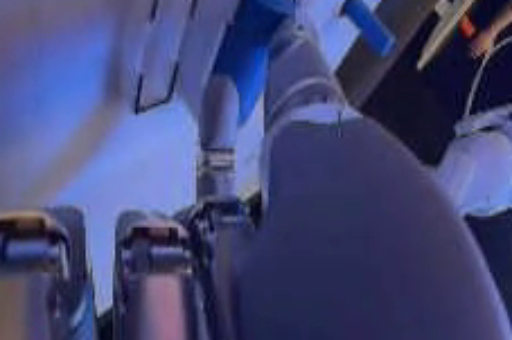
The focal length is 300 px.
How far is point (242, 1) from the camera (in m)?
0.11
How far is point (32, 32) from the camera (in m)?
0.07
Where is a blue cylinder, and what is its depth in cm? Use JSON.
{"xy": [357, 12], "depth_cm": 20.4}
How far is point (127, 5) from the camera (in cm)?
9.4
